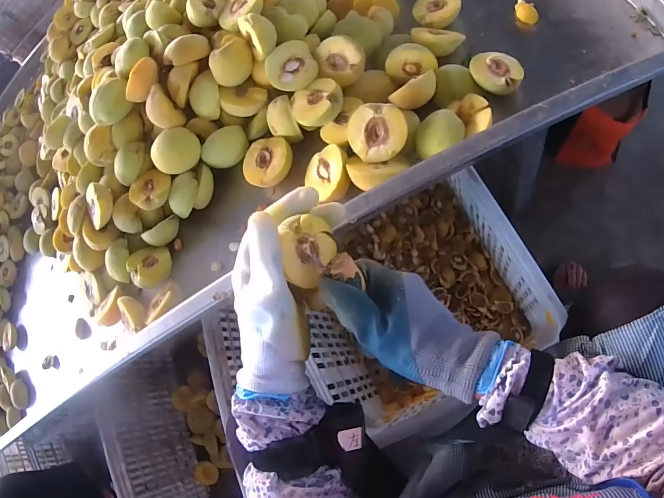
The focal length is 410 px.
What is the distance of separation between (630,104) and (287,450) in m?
0.69

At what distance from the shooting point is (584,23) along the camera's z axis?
0.38 m

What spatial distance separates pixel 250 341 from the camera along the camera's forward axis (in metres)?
0.31

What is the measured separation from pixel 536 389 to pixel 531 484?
12.2 centimetres

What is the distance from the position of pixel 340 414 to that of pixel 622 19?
57.2cm

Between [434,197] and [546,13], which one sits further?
[434,197]

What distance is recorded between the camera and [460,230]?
68.6 centimetres

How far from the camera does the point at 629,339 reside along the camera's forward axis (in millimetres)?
242

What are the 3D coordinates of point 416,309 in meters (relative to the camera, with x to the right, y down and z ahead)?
(0.062, 0.045, 0.291)

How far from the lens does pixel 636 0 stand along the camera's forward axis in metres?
0.34

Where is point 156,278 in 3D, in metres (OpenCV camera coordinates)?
(-0.227, 0.034, 0.484)

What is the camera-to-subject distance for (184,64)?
1.327 feet

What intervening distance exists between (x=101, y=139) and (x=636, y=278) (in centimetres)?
62.1

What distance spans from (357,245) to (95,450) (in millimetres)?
1024

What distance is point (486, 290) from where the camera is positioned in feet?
2.23

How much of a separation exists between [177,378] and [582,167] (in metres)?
1.00

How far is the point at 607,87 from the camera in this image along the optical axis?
30.7cm

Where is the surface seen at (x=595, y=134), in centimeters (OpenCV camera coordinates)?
(43.8, -20.5, 56.1)

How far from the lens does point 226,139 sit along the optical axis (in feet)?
1.52
